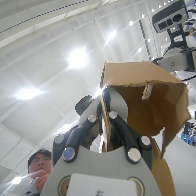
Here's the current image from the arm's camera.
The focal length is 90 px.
In camera coordinates, the point at column 69, row 53 has a depth of 3.7 meters.
The carton at column 146, row 111 and the point at column 52, row 64 sit about 4.1 meters from each other.
Looking at the point at column 52, row 64 and the carton at column 146, row 111, what sits nearer the lens is the carton at column 146, row 111.
distance from the point at column 19, row 64 to the point at column 106, row 45 is roughly 3.8 meters
The distance separating the point at column 30, row 55 and the point at column 69, row 53 is roughly 1.5 meters.
Of the point at column 19, row 64 and the point at column 157, row 47, the more remote from the camera is the point at column 157, row 47.
From the camera's viewpoint, the closer of the point at column 50, row 123 and the point at column 30, row 55 is the point at column 30, row 55.
The range from the camera to the point at column 106, row 45 is 4.2 meters.
